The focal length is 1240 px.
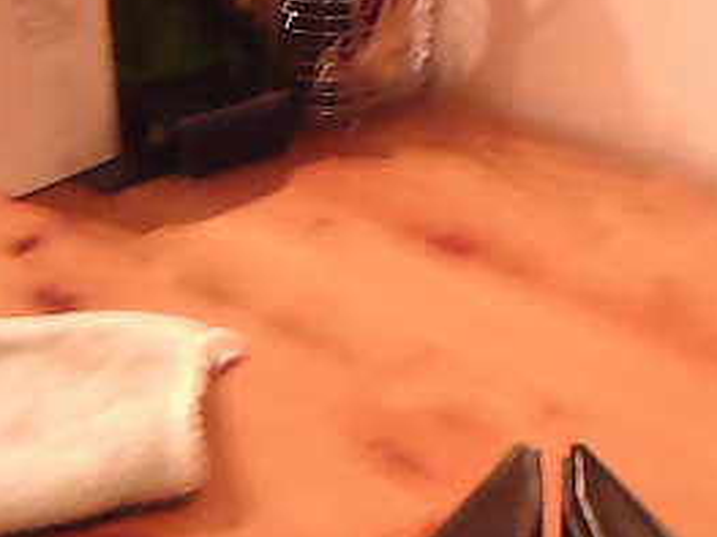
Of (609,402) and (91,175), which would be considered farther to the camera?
(91,175)

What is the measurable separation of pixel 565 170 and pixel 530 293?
7.66 inches

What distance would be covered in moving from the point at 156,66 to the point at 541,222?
31.9 centimetres

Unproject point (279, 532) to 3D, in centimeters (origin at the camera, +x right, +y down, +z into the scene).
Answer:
(-3.5, 12.0, 58.0)

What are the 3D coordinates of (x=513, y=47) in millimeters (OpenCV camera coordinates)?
(130, -187, 1035)

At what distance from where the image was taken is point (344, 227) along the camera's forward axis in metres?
0.84

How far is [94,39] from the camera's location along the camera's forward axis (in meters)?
0.88

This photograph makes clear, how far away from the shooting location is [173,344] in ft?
2.18

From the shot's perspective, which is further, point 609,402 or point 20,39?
point 20,39

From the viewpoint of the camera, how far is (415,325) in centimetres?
73.6

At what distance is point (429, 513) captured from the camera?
1.934 ft

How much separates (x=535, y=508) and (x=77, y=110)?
0.81 meters

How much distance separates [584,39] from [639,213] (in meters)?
0.18

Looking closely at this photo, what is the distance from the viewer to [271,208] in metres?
0.87

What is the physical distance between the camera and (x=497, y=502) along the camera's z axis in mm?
115

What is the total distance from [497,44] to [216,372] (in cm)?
47.4

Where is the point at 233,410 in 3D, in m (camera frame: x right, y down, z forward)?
(-0.064, 0.073, 0.662)

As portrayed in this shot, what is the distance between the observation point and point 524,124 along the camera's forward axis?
101.7cm

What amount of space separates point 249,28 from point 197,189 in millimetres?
175

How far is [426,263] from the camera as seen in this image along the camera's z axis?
2.633ft
